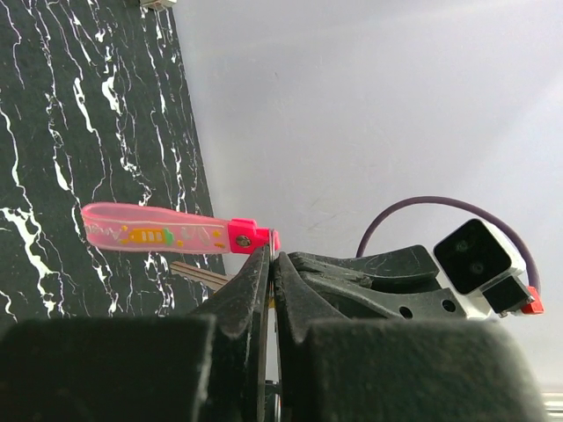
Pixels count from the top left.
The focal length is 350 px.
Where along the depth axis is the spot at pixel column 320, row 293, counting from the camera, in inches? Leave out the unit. 6.2
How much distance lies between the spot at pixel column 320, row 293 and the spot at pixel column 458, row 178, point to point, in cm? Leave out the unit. 56.3
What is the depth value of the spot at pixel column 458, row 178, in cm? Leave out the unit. 61.7
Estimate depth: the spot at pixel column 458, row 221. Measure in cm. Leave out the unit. 64.4
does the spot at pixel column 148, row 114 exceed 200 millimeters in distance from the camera yep
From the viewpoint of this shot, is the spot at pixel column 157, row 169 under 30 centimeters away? nope
